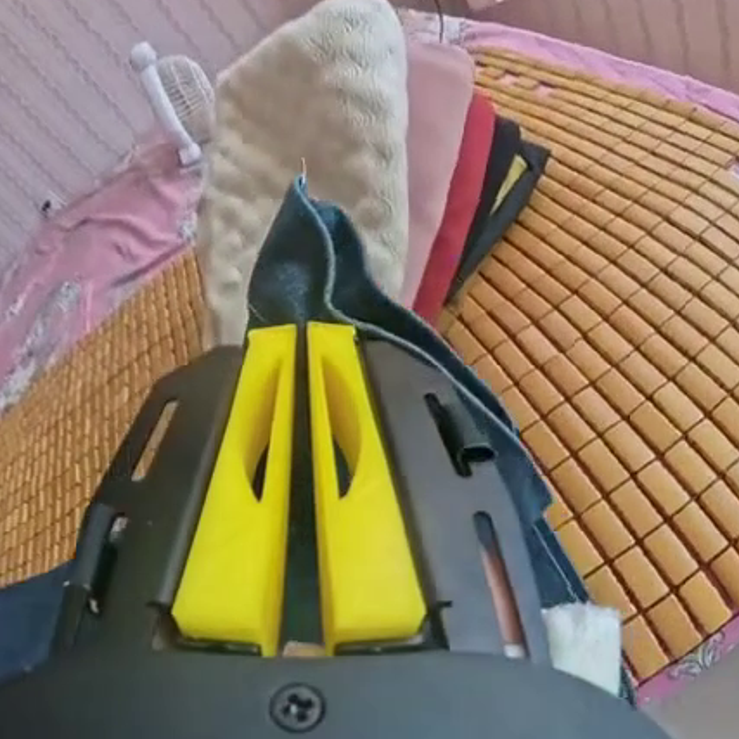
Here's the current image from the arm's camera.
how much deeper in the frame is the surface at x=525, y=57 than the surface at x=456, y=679 23.5 inches
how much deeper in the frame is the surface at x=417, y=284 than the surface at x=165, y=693 12.8 inches
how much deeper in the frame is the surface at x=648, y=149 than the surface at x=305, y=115 5.1 inches
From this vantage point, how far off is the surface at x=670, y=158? 17.0 inches
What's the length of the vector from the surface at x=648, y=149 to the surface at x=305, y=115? 15.0 inches
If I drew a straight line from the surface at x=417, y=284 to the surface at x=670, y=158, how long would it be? 12.9 inches
